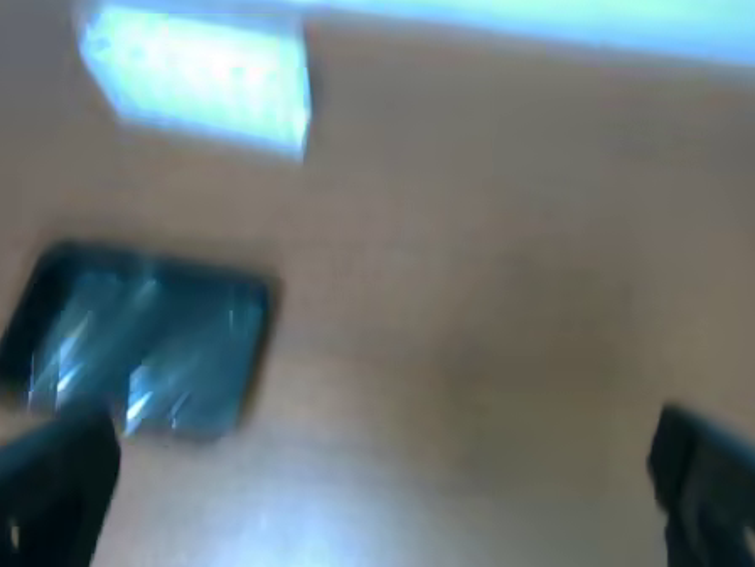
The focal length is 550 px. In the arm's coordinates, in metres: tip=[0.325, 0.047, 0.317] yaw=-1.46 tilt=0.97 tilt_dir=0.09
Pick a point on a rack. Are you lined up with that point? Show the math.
Rack: at (196, 76)
Spot straight below the gripper: (365, 522)
Error right in the image ≈ -0.153 m
Error up in the image ≈ 0.320 m
Image right, in the arm's axes = (cos(yaw), sin(yaw)) = (cos(-1.46), sin(-1.46)) = (0.111, -0.994)
Image up, in the arm's axes = (-sin(yaw), cos(yaw)) = (0.994, 0.111)
Move = error right * image right + error up * image up = -0.153 * (0.111, -0.994) + 0.320 * (0.994, 0.111) = (0.301, 0.188) m
Goal = tip + move = (0.325, 0.047) + (0.301, 0.188) = (0.626, 0.235) m
Length of the move = sqrt(0.301^2 + 0.188^2) = 0.355 m
Lined up (within 0.02 m)? 0.355 >= 0.02, so no
